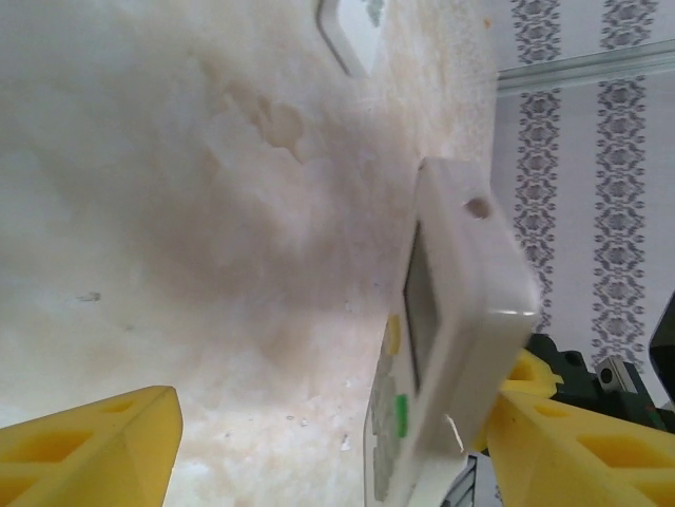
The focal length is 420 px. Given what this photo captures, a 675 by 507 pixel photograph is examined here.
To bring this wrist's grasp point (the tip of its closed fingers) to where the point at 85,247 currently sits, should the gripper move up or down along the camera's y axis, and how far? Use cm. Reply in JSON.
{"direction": "up", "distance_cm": 3.7}

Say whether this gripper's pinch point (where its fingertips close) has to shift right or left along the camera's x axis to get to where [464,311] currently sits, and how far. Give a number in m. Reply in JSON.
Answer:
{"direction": "right", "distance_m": 0.022}

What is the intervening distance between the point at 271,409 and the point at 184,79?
0.161m

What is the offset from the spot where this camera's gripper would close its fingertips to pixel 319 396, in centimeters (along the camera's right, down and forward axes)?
(-0.8, 5.2, 16.4)

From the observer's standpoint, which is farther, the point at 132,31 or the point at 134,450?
the point at 132,31

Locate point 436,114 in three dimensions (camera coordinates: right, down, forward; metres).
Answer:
(0.115, -0.155, 0.452)

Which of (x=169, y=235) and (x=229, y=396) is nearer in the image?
(x=169, y=235)

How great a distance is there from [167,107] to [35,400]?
0.107 meters

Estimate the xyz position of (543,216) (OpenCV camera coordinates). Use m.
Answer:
(0.394, -0.076, 0.763)

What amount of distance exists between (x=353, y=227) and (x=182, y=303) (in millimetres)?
152

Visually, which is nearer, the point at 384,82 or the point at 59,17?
the point at 59,17

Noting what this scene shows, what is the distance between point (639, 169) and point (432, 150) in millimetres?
498

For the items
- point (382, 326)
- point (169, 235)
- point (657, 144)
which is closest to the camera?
point (169, 235)

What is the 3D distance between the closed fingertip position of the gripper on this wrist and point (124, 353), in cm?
8.8

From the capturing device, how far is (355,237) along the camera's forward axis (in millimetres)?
295

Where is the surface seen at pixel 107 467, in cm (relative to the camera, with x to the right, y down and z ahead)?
(-3.6, 3.4, 6.6)

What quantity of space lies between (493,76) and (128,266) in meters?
0.770

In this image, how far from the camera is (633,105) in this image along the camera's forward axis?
734mm

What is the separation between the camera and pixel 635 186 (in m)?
0.703

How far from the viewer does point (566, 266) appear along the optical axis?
2.377ft

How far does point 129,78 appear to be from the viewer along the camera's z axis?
0.465 feet

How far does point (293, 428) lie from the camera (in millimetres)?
235

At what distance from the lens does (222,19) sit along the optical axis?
17.7 cm

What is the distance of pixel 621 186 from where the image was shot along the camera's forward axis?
71.4 centimetres

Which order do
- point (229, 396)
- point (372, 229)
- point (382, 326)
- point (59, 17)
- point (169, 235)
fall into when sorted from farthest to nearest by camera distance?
1. point (382, 326)
2. point (372, 229)
3. point (229, 396)
4. point (169, 235)
5. point (59, 17)

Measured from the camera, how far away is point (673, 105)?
2.310 ft

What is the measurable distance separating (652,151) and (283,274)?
30.46 inches
